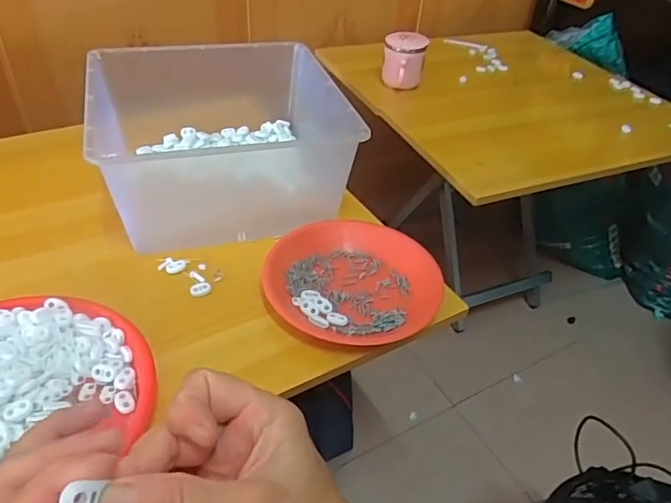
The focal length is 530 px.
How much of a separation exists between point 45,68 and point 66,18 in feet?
0.301

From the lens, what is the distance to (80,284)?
22.46 inches

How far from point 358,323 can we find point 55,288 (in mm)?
321

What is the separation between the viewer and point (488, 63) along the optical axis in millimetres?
1094

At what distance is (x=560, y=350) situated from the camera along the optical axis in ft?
3.790

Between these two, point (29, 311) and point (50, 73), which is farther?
point (50, 73)

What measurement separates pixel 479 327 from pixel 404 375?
229 millimetres

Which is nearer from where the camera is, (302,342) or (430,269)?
(302,342)

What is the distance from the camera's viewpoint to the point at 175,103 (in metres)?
0.763

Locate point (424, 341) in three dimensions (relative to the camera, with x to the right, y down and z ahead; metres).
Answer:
(0.190, 0.193, 1.140)

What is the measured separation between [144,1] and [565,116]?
2.797 feet

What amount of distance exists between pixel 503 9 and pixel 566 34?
0.159 meters

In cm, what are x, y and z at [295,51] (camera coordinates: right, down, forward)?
(-5.7, -28.4, 75.7)

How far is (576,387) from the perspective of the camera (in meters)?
1.099

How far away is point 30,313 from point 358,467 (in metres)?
0.700

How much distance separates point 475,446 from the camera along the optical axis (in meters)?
0.987

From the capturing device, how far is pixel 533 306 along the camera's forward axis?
48.52 inches

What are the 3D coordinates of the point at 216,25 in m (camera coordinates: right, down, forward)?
(-0.224, -0.425, 1.005)

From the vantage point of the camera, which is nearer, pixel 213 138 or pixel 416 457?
pixel 213 138

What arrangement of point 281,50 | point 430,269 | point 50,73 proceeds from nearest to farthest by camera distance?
point 430,269 < point 281,50 < point 50,73

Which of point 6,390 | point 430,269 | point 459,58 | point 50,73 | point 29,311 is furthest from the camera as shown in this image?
point 459,58

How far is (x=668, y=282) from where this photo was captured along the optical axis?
3.984 feet

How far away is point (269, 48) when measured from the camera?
0.758 meters
